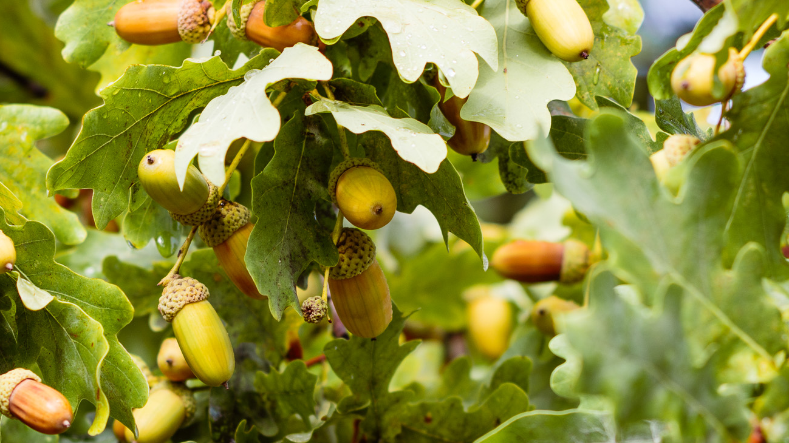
What's the distance from my viewpoint to the yellow acorn at x=197, y=331? -> 0.391 metres
More than 0.24 metres between the camera and the surface at x=760, y=59? (yes/no) -> yes
Looking at this photo, is the surface at x=617, y=180 farther from the camera than the surface at x=81, y=2? (yes/no) -> no
What's the distance to the surface at x=523, y=23 from the camera position? -> 0.378 metres
